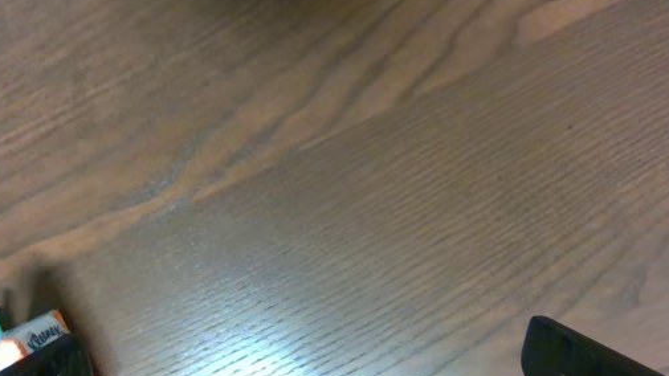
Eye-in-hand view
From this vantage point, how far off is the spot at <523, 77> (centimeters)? 27.5 cm
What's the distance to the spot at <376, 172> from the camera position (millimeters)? 269 mm
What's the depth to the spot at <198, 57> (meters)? 0.257 m
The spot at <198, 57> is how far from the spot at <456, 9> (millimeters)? 159 mm
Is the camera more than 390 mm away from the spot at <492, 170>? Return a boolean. false
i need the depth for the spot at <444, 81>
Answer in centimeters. 27.1 cm
